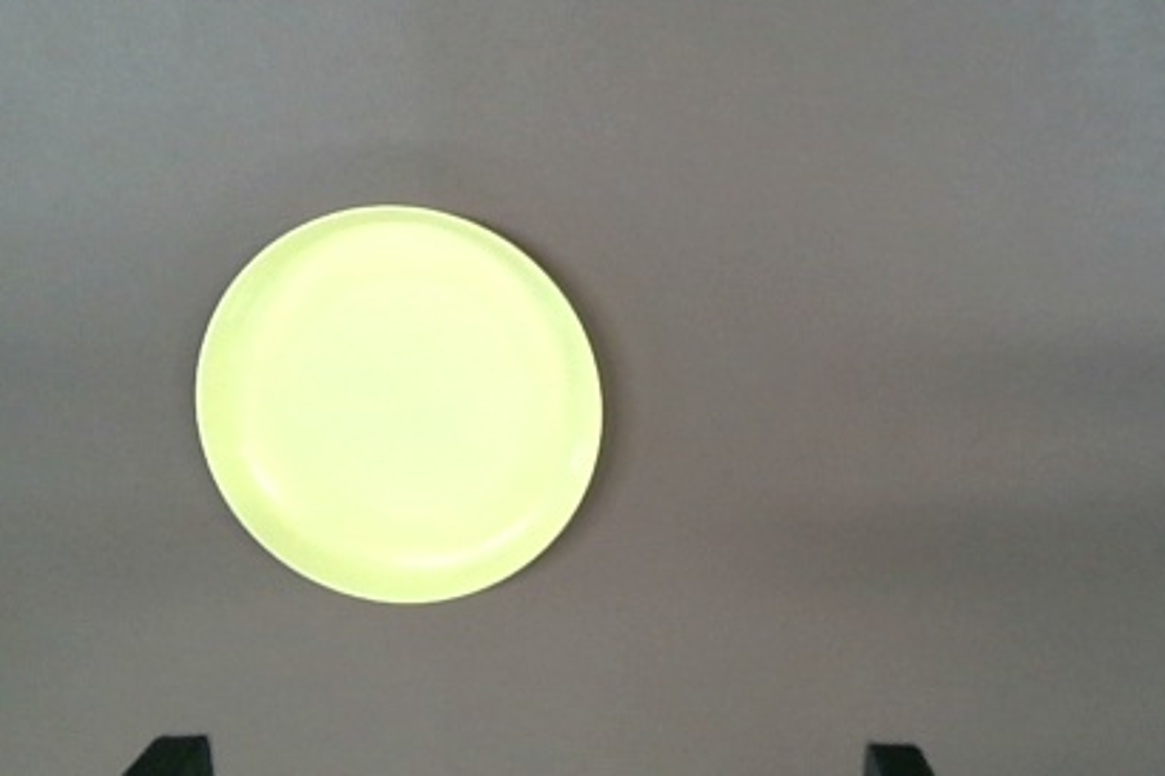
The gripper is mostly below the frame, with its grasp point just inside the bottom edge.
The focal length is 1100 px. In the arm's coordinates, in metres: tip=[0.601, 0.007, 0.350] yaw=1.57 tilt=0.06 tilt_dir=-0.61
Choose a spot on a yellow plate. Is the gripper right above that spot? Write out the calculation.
Yellow plate: at (396, 405)
Where the gripper would land: (619, 374)
Gap right in the picture ~ -0.104 m
Gap up in the picture ~ -0.014 m
Picture right, in the arm's axes = (cos(yaw), sin(yaw)) = (cos(1.57), sin(1.57)) = (0.001, 1.000)
Picture up, in the arm's axes = (-sin(yaw), cos(yaw)) = (-1.000, 0.001)
Move = gap right * picture right + gap up * picture up = -0.104 * (0.001, 1.000) + (-0.014) * (-1.000, 0.001) = (0.014, -0.104) m
Target = tip + move = (0.601, 0.007) + (0.014, -0.104) = (0.615, -0.097) m
Length of the move = sqrt(0.014**2 + (-0.104)**2) = 0.105 m
Lined up (within 0.02 m)? 0.105 >= 0.02, so no
